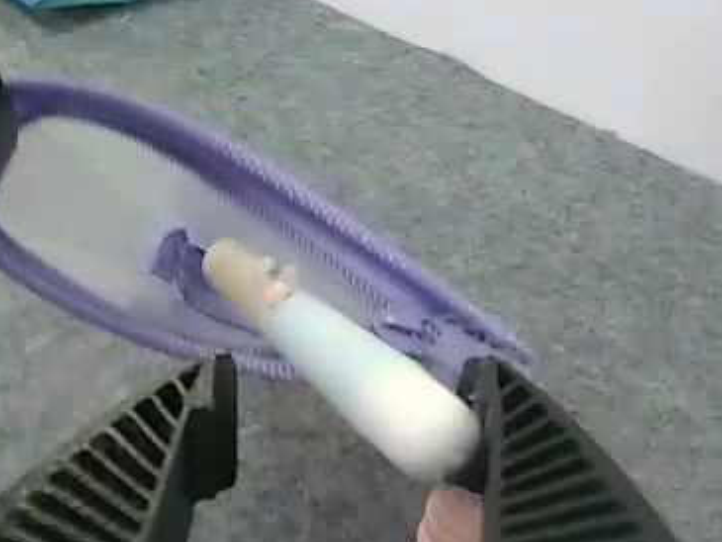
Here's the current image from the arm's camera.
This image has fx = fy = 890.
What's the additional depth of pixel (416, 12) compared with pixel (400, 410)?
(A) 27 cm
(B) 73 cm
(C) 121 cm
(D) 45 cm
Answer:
D
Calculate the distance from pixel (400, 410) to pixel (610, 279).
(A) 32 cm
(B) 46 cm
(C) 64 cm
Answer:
A
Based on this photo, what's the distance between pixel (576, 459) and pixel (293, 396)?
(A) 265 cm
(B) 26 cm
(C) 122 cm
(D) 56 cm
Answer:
B
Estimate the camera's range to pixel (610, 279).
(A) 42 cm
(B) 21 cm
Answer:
A
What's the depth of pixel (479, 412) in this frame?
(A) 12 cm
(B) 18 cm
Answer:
A
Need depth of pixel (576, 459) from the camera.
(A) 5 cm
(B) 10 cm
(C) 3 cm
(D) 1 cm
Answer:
B
